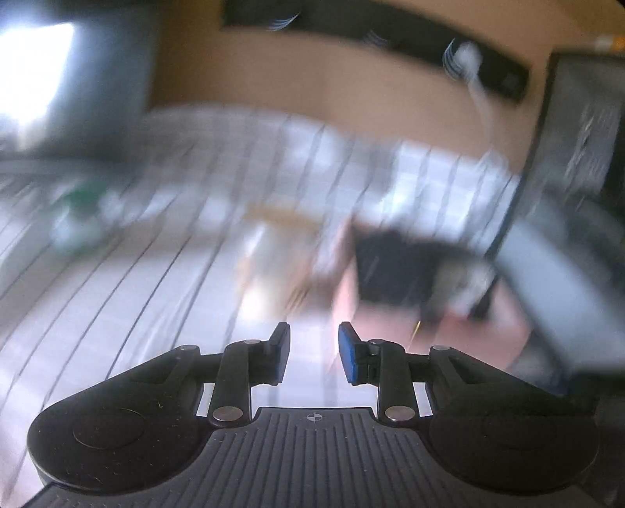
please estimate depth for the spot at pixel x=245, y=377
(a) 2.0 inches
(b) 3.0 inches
b
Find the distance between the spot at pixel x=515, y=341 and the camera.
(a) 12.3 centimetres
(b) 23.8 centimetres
b
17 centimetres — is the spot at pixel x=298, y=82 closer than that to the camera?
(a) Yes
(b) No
b
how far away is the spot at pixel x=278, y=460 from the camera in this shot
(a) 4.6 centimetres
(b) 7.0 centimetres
a
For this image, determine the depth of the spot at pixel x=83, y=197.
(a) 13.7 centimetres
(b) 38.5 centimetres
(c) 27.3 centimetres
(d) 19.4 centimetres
c
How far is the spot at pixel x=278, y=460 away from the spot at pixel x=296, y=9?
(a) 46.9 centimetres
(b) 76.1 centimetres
a
